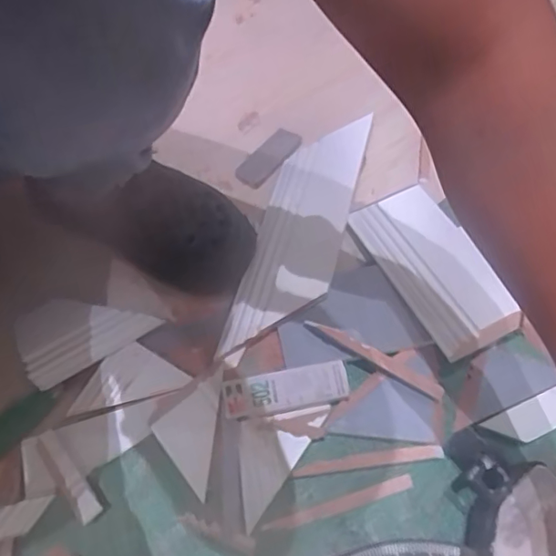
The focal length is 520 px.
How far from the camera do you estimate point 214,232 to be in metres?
0.570

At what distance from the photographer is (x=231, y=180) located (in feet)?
2.190

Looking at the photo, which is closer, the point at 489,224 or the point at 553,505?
the point at 489,224

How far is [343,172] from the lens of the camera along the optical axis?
636mm

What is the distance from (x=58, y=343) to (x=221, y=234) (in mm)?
207

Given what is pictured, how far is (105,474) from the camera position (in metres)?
0.493

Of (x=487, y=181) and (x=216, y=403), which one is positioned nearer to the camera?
(x=487, y=181)

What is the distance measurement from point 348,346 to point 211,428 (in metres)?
0.159

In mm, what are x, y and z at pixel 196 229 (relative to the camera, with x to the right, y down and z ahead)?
(-90, -54, 568)

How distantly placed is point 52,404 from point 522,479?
0.443 m

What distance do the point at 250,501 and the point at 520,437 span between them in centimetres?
26.6

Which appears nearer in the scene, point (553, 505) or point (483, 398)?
point (553, 505)

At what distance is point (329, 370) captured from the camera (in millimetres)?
516

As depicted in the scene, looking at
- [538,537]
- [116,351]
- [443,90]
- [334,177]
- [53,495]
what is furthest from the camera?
[334,177]

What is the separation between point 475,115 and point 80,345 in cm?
44.6

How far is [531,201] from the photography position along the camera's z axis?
264mm

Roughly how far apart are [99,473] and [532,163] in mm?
451

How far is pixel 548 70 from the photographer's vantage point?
0.808 ft

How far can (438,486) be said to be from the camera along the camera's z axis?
48.9cm

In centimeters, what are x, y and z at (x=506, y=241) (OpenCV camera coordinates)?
(12.7, -2.0, 28.6)

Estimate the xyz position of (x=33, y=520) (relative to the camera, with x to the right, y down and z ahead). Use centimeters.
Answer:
(-22.1, 22.0, 46.7)

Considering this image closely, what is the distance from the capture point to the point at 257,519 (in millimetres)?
476

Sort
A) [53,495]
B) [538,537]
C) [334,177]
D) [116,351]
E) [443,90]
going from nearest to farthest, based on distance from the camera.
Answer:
1. [443,90]
2. [538,537]
3. [53,495]
4. [116,351]
5. [334,177]
